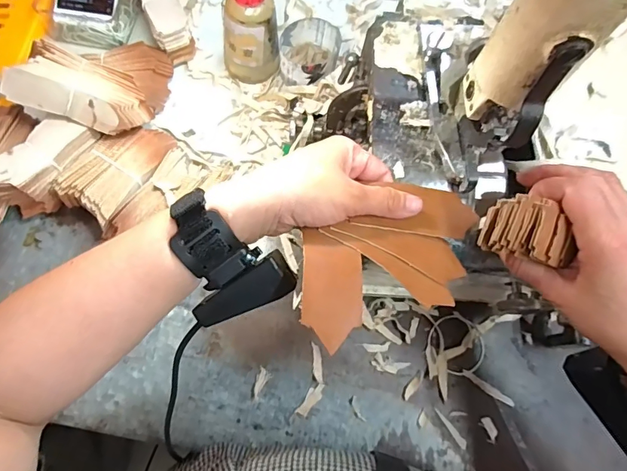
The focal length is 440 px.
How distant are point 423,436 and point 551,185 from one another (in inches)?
10.12

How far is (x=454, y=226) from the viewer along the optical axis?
1.082 feet

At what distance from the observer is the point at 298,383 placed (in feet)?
1.39

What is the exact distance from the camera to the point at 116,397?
0.40 meters

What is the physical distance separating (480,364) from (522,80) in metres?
0.29

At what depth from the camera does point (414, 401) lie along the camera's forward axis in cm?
43.0

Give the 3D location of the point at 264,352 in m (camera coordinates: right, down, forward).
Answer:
(-0.050, 0.115, 0.429)

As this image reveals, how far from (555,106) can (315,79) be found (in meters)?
0.24

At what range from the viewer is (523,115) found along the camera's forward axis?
0.26 metres

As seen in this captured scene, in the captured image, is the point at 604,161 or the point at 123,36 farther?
the point at 123,36

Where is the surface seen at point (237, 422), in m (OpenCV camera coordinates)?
(-0.073, 0.174, 0.408)

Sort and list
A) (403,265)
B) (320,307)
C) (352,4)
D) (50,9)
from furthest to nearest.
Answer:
1. (352,4)
2. (50,9)
3. (403,265)
4. (320,307)

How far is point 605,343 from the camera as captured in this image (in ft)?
0.96

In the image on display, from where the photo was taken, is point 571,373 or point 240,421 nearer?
point 571,373

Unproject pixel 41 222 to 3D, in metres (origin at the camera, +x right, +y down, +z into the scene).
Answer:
(-0.290, -0.013, 0.437)

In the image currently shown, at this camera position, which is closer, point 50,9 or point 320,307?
point 320,307

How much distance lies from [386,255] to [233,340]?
206mm

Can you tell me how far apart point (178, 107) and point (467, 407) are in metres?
0.45

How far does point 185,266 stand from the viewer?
262mm

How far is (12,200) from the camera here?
40.1 centimetres

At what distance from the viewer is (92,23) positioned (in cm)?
47.9

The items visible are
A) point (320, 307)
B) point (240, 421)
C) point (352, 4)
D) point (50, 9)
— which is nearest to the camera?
point (320, 307)

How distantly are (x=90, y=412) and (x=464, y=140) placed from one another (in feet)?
1.32
